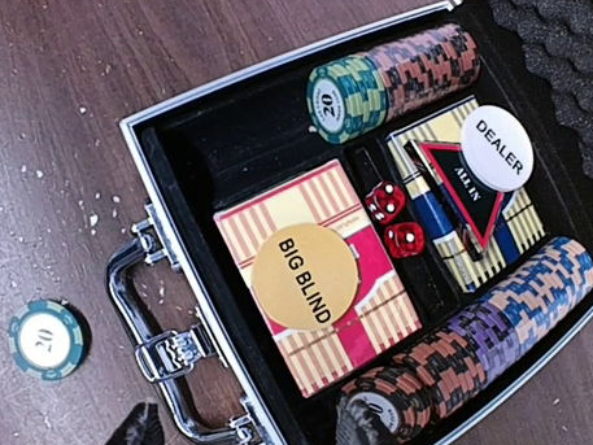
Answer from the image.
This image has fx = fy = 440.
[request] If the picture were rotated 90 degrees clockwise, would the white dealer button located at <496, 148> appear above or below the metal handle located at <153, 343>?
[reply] below
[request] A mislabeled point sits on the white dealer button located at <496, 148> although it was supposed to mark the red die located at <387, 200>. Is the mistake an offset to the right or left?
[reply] right
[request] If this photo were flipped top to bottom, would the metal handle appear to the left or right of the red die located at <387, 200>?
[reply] left
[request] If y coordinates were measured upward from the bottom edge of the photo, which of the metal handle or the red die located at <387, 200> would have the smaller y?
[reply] the metal handle
